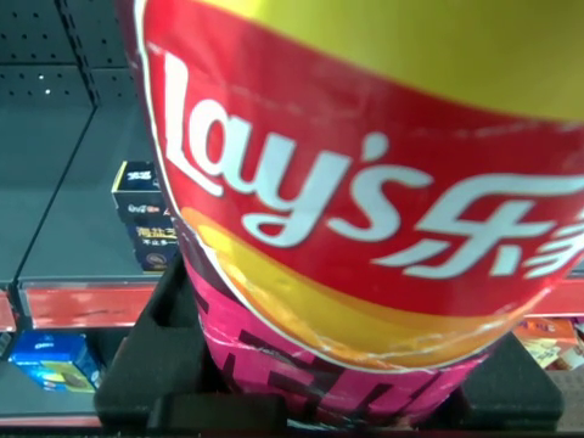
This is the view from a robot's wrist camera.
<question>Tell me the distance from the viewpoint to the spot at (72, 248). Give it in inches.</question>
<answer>It's roughly 15.0 in from the lens.</answer>
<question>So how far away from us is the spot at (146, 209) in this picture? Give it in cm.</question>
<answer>I'd estimate 30.6 cm.</answer>
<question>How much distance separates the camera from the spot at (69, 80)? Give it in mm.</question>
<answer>Maybe 510 mm.</answer>
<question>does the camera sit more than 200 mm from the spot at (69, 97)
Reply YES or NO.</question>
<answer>YES.</answer>
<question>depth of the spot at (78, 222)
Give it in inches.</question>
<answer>15.8 in, roughly.</answer>
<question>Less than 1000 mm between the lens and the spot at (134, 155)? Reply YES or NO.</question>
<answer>YES.</answer>
